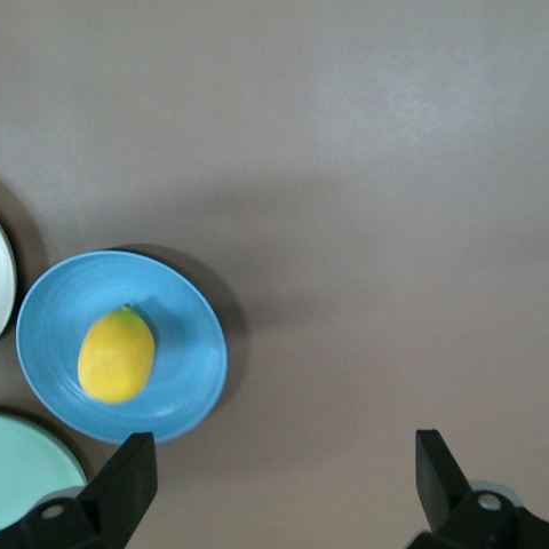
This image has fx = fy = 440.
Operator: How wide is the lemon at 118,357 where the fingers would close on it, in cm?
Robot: I'd say 6.1cm.
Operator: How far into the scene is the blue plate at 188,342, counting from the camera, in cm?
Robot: About 43.5cm.
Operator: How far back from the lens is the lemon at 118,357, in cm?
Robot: Close to 38.5cm.
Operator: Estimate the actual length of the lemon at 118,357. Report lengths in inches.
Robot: It comes to about 3.4in.
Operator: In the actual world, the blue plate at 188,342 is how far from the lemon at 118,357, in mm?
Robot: 69mm or so.
